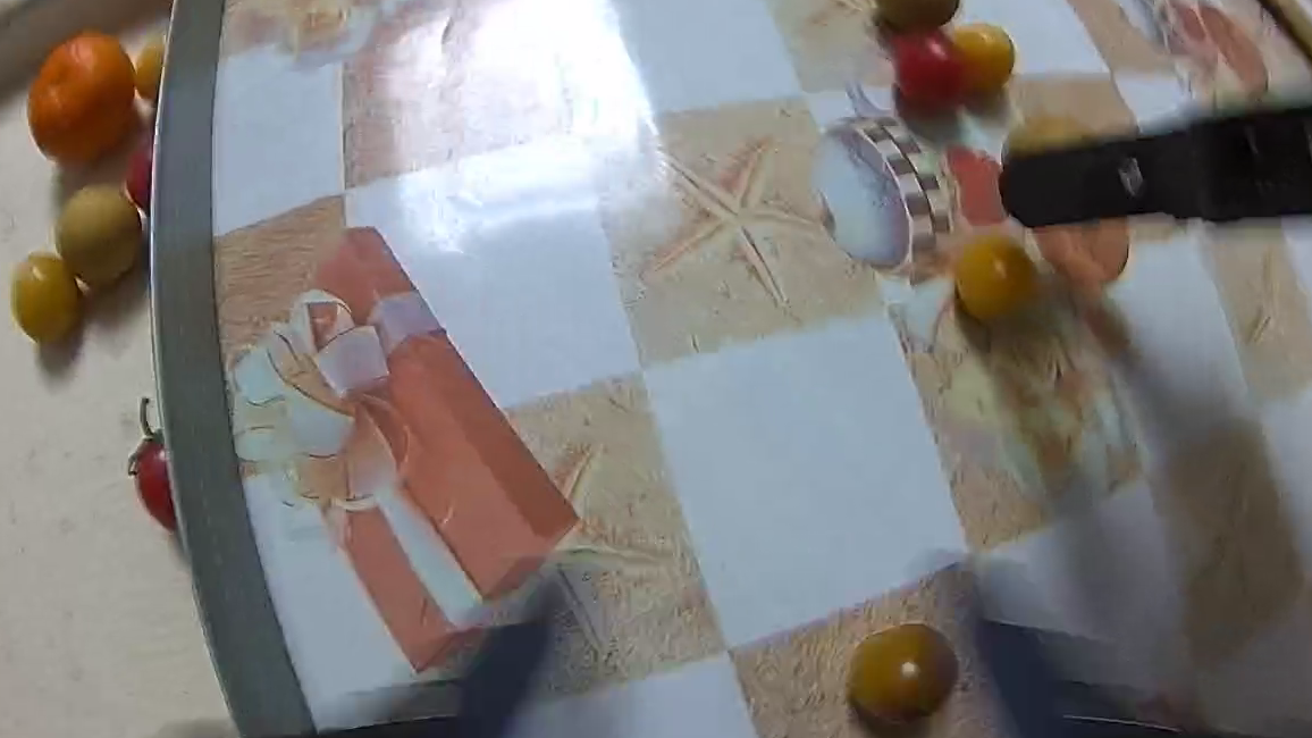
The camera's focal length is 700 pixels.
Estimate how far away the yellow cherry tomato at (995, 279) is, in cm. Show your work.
True size ~ 2.2 cm
Edges: (976, 236), (1010, 313)
Apparent size = sqrt((1010 - 976)**2 + (313 - 236)**2) = 84 px
Depth = focal length * true size / apparent size = 700 * 2.2 / 84 = 18.3 cm
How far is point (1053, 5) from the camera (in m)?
0.22
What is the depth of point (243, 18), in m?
0.16
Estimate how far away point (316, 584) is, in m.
0.13
